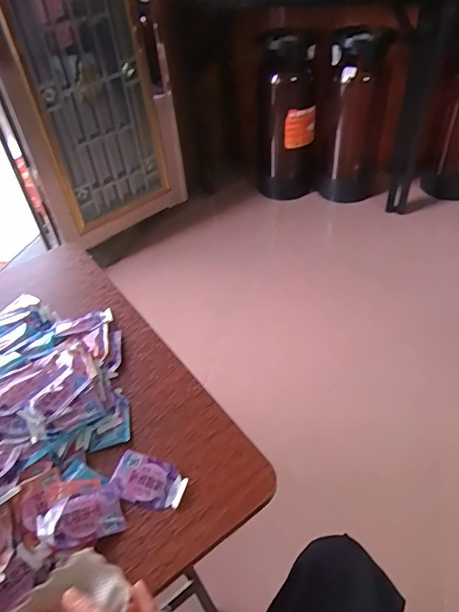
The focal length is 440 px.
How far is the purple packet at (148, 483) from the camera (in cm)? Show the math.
Edge pixels: (114, 470), (183, 495)
True size ≈ 7.6 cm
Size in the image = √((183 − 114)² + (495 − 470)²) = 73 px
Distance = focal length × true size ÷ size in the image = 440 × 7.6 ÷ 73 = 45.8 cm
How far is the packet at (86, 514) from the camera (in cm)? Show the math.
Edge pixels: (37, 536), (119, 500)
True size ≈ 8.7 cm
Size in the image = √((119 − 37)² + (536 − 500)²) = 90 px
Distance = focal length × true size ÷ size in the image = 440 × 8.7 ÷ 90 = 42.5 cm
